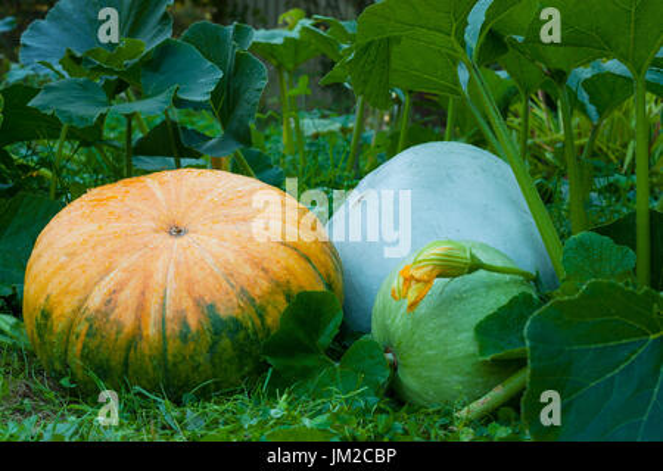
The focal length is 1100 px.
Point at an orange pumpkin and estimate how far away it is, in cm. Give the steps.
Pixel: (168, 281)
Opposite edges: (24, 314), (330, 243)
Apparent size = √((330 - 24)² + (314 - 243)²) = 314 px
True size ≈ 37.6 cm
Depth = focal length · true size / apparent size = 1100 · 37.6 / 314 = 131.7 cm
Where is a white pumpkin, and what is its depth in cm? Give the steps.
Pixel: (433, 214)
Opposite edges: (336, 243), (519, 193)
Apparent size = √((519 - 336)² + (243 - 193)²) = 190 px
True size ≈ 25.6 cm
Depth = focal length · true size / apparent size = 1100 · 25.6 / 190 = 148.2 cm
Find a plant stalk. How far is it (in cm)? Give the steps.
Pixel: (522, 174)
Opposite edges: (466, 59), (563, 274)
Apparent size = √((563 - 466)² + (274 - 59)²) = 236 px
True size ≈ 29.2 cm
Depth = focal length · true size / apparent size = 1100 · 29.2 / 236 = 136.1 cm
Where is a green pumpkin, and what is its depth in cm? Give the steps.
Pixel: (447, 333)
Opposite edges: (401, 396), (503, 253)
Apparent size = √((503 - 401)² + (396 - 253)²) = 176 px
True size ≈ 20.1 cm
Depth = focal length · true size / apparent size = 1100 · 20.1 / 176 = 125.6 cm
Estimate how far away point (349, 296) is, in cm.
150.2
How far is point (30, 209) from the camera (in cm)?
155.2
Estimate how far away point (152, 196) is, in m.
1.413
